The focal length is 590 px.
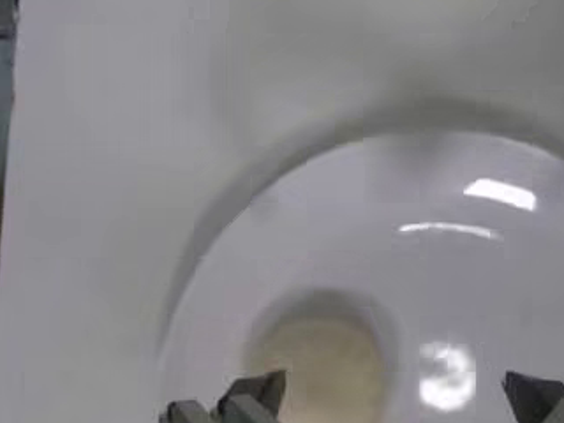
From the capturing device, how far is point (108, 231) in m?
0.358

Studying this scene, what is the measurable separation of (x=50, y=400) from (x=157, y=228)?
0.117 meters

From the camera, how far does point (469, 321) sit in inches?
13.08

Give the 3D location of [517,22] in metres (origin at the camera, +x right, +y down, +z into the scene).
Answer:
(0.144, -0.116, 0.347)

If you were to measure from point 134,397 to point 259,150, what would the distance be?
0.530 ft

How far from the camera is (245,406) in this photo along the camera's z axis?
0.175 m

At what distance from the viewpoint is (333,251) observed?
33.6 centimetres

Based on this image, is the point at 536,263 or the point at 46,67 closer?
the point at 536,263

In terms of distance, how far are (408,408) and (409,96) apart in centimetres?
18.7

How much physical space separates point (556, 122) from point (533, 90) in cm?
2.4

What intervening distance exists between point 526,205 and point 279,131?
0.152 m

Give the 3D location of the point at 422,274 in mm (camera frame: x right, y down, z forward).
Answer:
(82, 37, 335)

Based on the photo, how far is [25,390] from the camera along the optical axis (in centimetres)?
35.5

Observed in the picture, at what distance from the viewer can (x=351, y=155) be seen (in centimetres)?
32.5

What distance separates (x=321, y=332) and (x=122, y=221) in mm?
133

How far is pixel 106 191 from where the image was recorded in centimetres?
36.0

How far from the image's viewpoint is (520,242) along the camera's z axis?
1.081 ft

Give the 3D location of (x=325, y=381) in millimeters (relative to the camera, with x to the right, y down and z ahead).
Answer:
(25, 96, 324)

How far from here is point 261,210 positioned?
1.073 feet

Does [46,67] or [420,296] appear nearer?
[420,296]
